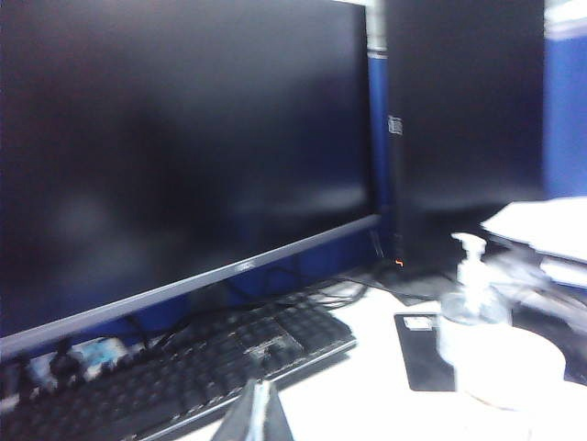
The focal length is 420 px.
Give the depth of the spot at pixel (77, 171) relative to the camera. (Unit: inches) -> 16 in.
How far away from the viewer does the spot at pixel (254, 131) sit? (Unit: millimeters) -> 561 mm.
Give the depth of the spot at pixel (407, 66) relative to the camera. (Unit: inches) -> 27 in.
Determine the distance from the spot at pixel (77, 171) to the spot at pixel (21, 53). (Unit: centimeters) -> 11 cm.
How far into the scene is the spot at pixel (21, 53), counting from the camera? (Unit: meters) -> 0.38 m.
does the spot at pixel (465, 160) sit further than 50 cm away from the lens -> Yep.
